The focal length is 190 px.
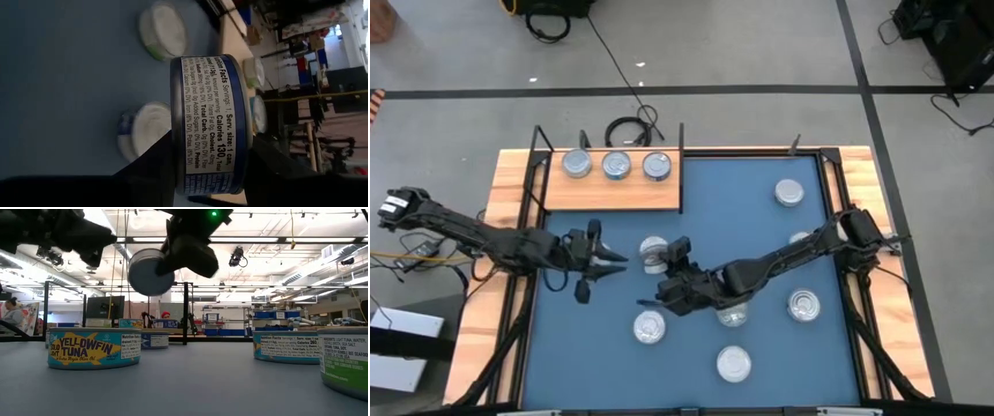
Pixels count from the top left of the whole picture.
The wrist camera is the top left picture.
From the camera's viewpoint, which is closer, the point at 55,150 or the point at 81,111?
the point at 55,150

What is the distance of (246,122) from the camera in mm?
81

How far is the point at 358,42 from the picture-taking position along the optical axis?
386.7 centimetres

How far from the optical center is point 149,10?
0.261 m

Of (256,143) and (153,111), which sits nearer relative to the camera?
(256,143)

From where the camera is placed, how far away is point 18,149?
152 mm

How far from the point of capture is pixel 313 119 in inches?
101.29

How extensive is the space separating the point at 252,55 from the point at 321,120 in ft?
8.666

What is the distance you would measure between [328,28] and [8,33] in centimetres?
575.2

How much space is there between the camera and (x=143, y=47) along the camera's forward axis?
0.275 metres

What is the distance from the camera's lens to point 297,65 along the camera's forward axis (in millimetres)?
4619

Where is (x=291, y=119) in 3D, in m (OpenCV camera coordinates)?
(1.534, 0.220, 2.673)

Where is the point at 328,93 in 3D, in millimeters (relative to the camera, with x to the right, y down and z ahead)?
(1914, -157, 2469)

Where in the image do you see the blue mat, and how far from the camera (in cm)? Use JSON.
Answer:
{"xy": [63, 86], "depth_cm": 18.4}

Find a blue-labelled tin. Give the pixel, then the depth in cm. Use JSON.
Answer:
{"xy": [211, 124], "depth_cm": 8.0}

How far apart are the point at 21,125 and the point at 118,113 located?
0.305 feet

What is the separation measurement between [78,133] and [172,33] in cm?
18.9

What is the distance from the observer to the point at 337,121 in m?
2.679

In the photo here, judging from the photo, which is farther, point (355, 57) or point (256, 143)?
point (355, 57)
